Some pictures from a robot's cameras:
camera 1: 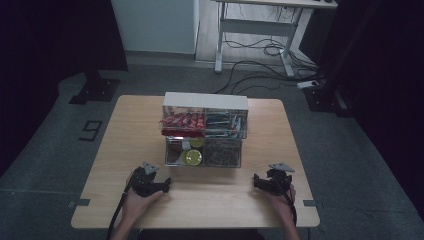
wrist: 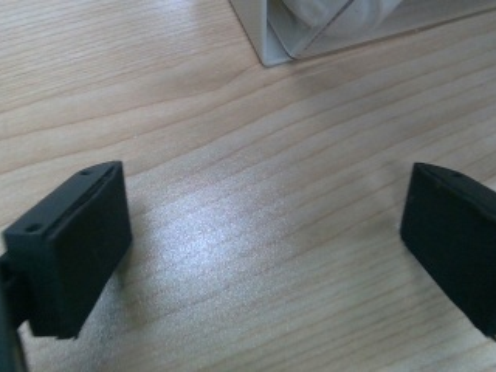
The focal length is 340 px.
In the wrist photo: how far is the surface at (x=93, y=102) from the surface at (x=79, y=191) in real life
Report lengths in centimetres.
As the crow flies, the surface at (x=79, y=191) to the surface at (x=93, y=102) is 6.0 cm.
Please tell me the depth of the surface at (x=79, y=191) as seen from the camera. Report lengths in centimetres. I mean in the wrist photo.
The surface at (x=79, y=191) is at a depth of 7.3 cm.
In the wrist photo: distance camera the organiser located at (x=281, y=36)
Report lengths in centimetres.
From the lens, the organiser located at (x=281, y=36) is about 12.0 cm away.
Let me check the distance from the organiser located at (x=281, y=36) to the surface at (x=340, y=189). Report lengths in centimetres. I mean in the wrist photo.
A string stretched from the organiser located at (x=281, y=36) to the surface at (x=340, y=189) would measure 5.9 cm.
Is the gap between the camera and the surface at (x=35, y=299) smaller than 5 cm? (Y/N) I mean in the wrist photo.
N
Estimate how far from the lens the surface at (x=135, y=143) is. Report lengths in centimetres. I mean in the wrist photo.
The depth of the surface at (x=135, y=143) is 11.4 cm.
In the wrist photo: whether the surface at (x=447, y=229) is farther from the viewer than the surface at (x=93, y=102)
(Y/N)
N
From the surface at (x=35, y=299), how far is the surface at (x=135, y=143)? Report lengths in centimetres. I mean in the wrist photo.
The estimated distance from the surface at (x=135, y=143) to the surface at (x=35, y=299) is 6.3 cm.
